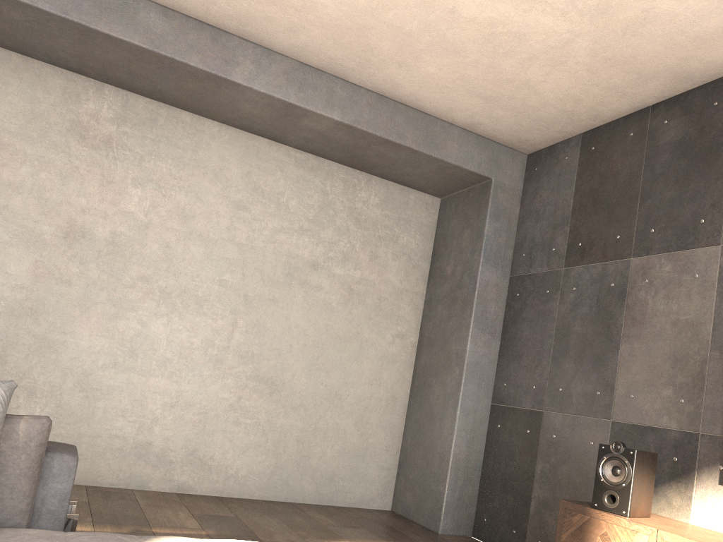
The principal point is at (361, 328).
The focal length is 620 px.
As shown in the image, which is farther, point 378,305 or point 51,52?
point 378,305

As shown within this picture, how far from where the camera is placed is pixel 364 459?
5.17m

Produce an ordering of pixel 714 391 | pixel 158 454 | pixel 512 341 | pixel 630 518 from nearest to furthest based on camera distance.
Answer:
pixel 630 518 < pixel 714 391 < pixel 158 454 < pixel 512 341

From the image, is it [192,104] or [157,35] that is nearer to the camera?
[157,35]

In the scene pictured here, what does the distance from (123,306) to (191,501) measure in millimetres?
1441

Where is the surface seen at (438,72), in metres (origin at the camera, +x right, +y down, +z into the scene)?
(0.50, -1.66, 4.05)

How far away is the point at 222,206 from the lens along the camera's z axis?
4700 millimetres

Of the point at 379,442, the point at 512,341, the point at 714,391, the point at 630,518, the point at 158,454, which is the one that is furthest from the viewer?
the point at 379,442

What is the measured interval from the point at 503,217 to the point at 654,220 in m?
1.33

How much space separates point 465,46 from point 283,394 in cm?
277

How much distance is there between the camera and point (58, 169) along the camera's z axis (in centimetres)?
421

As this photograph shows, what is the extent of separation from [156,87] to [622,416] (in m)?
3.73

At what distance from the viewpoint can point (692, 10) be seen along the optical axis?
3.08m

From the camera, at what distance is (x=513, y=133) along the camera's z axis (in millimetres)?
4720

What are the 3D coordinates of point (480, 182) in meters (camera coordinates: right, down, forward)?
(0.96, -1.17, 5.01)

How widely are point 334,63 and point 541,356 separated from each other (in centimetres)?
247

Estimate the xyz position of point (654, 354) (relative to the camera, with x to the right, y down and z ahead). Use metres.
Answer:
(1.70, 0.15, 3.61)

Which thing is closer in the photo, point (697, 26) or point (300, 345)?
point (697, 26)

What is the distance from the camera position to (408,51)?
152 inches

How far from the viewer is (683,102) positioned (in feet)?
12.4

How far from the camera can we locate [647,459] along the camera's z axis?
3.13 m

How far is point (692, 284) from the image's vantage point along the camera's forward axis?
348 centimetres

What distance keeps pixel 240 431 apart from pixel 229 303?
0.98 meters
